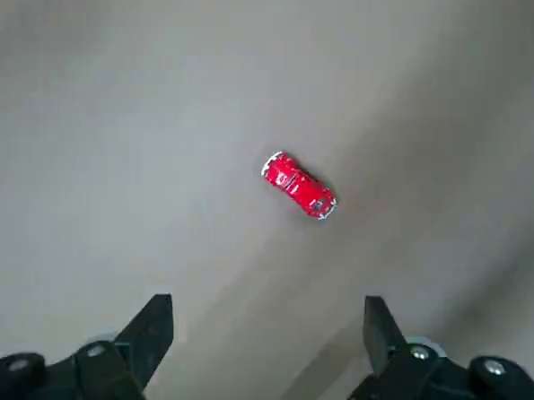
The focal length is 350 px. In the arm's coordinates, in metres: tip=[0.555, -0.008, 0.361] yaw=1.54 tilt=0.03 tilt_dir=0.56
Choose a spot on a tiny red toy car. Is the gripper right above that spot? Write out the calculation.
Tiny red toy car: pixel (282, 170)
Going straight down, the gripper lands at: (283, 190)
Gap right in the picture ≈ -0.001 m
Gap up in the picture ≈ 0.028 m
Picture right, in the arm's axes = (cos(yaw), sin(yaw)) = (cos(1.54), sin(1.54)) = (0.031, 1.000)
Picture up, in the arm's axes = (-sin(yaw), cos(yaw)) = (-1.000, 0.031)
Move = gap right · picture right + gap up · picture up = -0.001 · (0.031, 1.000) + 0.028 · (-1.000, 0.031) = (-0.028, 0.000) m
New position = tip + move = (0.555, -0.008) + (-0.028, 0.000) = (0.527, -0.008) m
Distance to move = √((-0.028)² + 0.000²) = 0.028 m
Lined up (within 0.02 m)? 0.028 ≥ 0.02, so no
